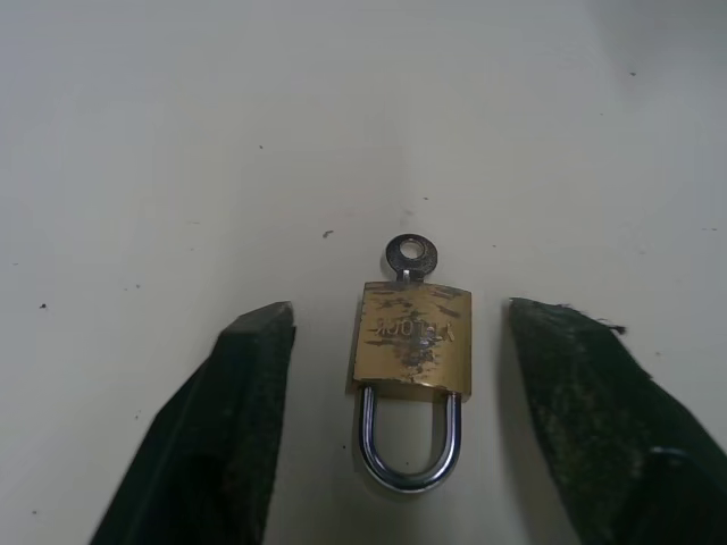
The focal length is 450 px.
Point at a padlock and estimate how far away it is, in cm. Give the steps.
Pixel: (415, 324)
Edges: (412, 234), (412, 492)
Size in pixels = 492 - 234 = 258 px
Actual size ~ 5.8 cm
Distance from the camera = focal length * actual size / size in pixels = 450 * 5.8 / 258 = 10.1 cm
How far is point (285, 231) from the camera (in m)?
0.12
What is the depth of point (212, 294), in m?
0.11
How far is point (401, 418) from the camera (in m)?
0.09
